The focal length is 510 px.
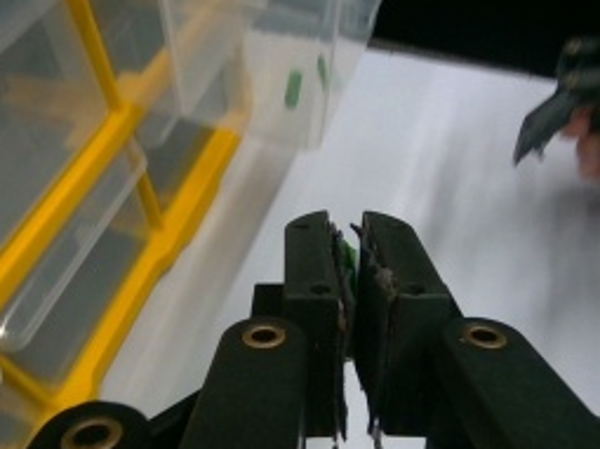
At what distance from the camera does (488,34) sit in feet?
4.204

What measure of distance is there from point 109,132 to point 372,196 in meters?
0.197

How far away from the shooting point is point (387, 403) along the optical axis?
0.080 m

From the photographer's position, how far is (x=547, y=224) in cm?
36.3

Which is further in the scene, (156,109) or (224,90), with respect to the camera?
(156,109)

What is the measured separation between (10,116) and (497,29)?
51.42 inches

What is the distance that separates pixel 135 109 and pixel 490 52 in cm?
126.6

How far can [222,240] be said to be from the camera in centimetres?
35.1

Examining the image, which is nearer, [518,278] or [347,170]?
[518,278]

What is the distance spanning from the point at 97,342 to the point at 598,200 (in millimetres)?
355

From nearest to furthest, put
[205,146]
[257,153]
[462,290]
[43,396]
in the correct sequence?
[43,396], [462,290], [205,146], [257,153]

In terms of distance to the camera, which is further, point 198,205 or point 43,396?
point 198,205

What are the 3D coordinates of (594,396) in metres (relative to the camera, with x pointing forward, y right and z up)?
(0.288, 0.168, -0.098)

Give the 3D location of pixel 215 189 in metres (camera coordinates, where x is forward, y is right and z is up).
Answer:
(0.370, -0.061, 0.025)

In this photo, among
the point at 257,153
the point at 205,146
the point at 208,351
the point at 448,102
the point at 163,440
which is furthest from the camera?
the point at 448,102

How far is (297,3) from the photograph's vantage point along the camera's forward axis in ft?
0.593

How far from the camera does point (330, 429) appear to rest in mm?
79

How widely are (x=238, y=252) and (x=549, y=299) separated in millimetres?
204

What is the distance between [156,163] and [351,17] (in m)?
0.160

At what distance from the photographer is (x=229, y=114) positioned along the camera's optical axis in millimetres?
235

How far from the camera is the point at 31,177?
207 millimetres

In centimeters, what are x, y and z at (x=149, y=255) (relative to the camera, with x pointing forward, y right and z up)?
(31.5, -9.3, -1.9)

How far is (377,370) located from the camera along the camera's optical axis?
80mm
